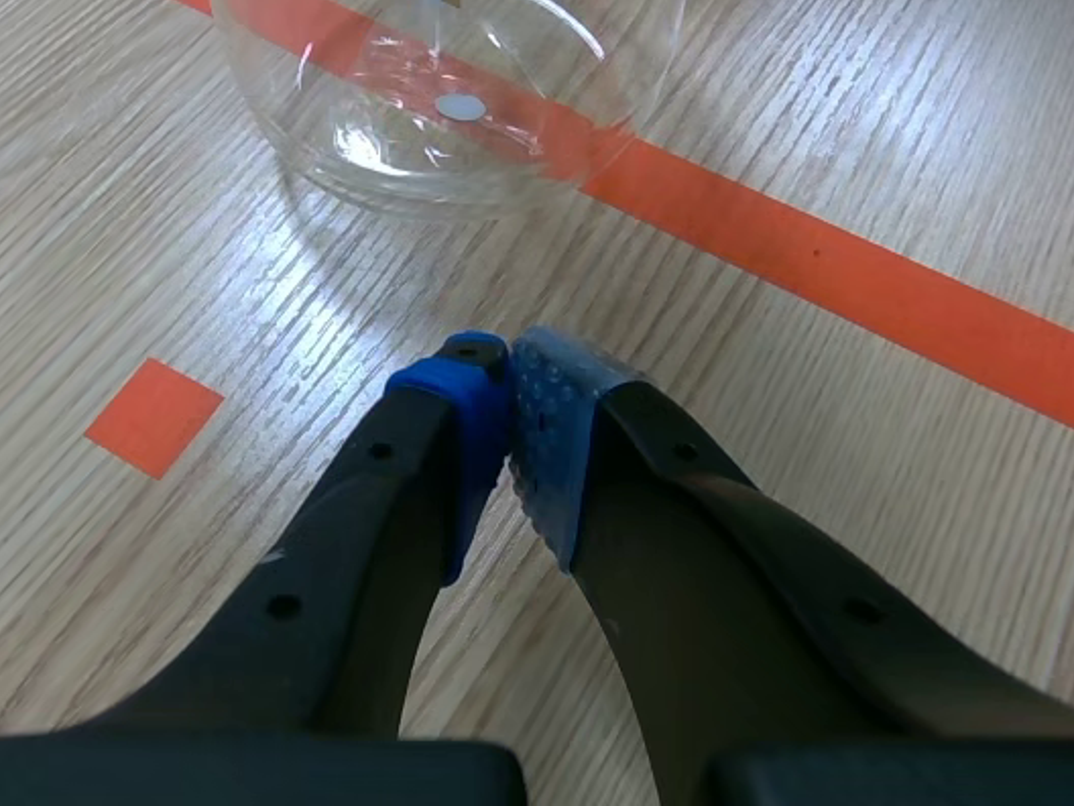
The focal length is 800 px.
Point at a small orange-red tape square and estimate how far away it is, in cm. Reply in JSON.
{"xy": [157, 414], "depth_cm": 15.8}
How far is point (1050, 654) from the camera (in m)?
0.125
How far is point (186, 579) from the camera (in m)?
0.142
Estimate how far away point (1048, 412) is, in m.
0.144
